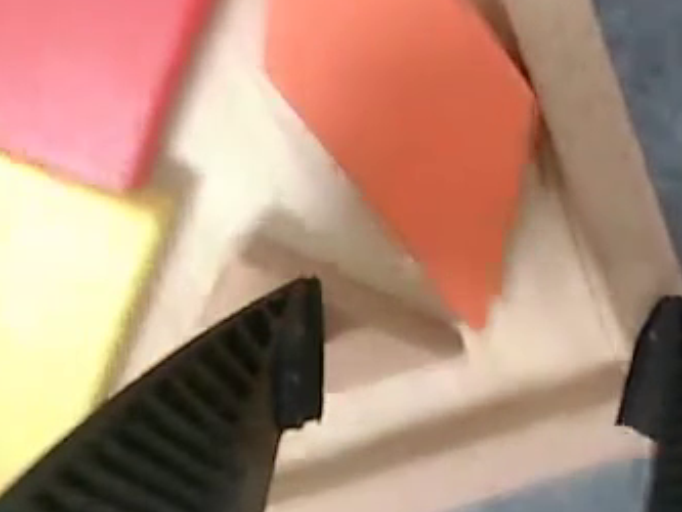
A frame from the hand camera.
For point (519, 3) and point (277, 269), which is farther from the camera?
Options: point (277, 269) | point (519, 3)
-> point (277, 269)
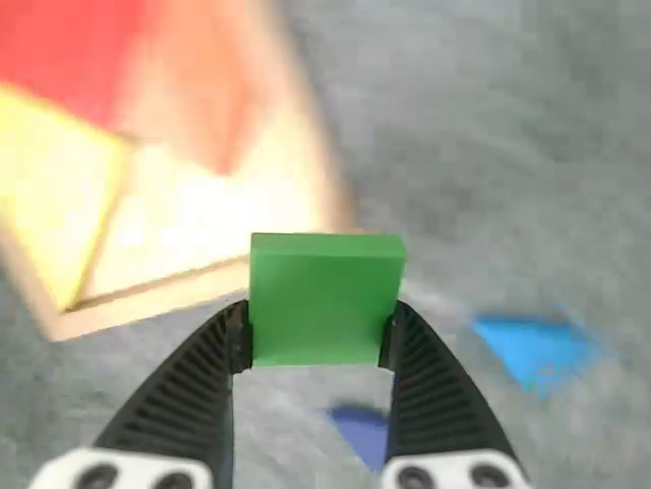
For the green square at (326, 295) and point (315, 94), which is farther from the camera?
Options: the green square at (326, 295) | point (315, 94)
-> point (315, 94)
